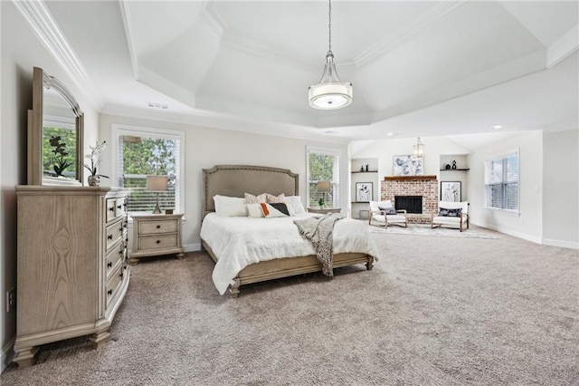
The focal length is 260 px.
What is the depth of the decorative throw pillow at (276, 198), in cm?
484.8
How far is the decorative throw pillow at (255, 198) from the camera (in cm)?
464.1
